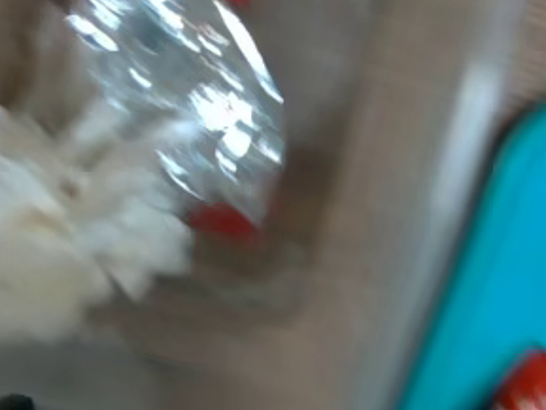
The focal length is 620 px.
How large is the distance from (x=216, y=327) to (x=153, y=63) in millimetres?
110

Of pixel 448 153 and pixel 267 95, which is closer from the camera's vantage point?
pixel 448 153

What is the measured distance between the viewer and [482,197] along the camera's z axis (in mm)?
239

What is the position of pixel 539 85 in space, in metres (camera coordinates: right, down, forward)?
(0.107, -0.048, 0.239)

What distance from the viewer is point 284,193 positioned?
245 mm

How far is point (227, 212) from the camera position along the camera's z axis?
0.226 metres

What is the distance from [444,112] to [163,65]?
0.111 meters

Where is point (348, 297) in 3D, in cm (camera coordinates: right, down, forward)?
(3.1, 3.8, 25.1)

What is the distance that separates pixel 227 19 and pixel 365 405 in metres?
0.133

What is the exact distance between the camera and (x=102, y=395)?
0.257 metres

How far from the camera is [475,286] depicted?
24.8 centimetres

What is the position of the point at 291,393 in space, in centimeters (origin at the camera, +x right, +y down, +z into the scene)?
(0.8, 8.0, 25.7)

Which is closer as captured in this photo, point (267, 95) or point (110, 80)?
point (110, 80)

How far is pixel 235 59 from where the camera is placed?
8.36 inches

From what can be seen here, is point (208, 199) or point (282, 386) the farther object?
point (282, 386)

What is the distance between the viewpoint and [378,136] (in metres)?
0.242

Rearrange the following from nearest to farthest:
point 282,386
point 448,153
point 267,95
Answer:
1. point 448,153
2. point 267,95
3. point 282,386

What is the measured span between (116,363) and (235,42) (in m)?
0.138

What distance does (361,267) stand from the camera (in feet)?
0.819

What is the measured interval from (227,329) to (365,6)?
5.50 inches

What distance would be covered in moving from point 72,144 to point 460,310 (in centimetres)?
16.2

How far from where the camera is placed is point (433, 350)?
0.812 feet

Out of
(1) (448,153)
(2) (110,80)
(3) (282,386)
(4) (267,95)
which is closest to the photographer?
(1) (448,153)
